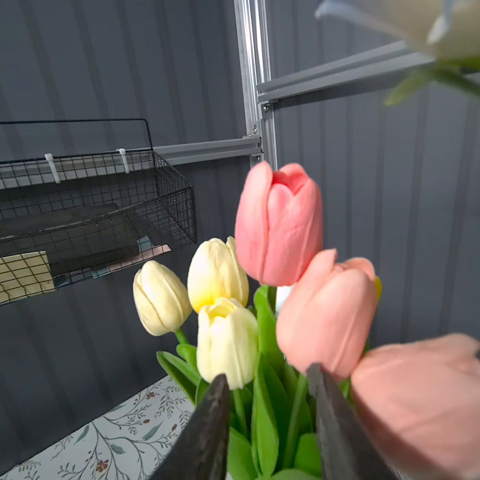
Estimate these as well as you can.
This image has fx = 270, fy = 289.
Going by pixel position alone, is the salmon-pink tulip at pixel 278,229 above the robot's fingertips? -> yes
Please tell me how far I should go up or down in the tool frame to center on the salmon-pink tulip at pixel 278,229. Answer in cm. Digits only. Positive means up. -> 5.1
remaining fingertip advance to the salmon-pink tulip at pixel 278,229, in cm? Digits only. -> 1.5
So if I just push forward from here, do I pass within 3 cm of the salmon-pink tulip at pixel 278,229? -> no
